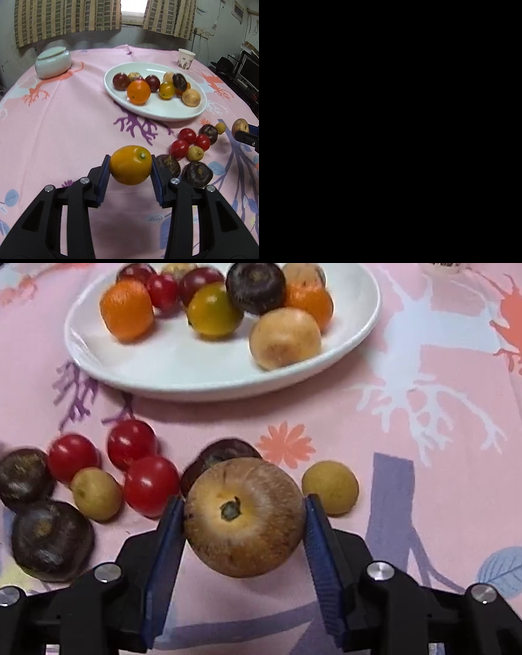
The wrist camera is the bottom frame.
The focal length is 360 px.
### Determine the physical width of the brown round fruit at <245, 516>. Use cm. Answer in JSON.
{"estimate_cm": 3.6}

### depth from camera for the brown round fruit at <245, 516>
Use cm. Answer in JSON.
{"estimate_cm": 10.0}

